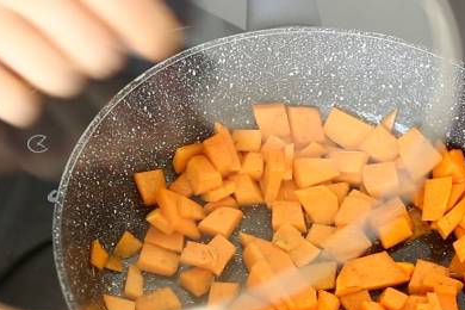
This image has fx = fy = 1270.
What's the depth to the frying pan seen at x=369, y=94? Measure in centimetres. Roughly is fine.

76 cm

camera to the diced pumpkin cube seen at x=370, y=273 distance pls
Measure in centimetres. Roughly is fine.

69 cm

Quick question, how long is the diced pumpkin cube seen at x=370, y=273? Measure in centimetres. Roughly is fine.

4 cm

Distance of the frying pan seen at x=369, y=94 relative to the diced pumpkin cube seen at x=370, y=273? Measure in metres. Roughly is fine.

0.13 m

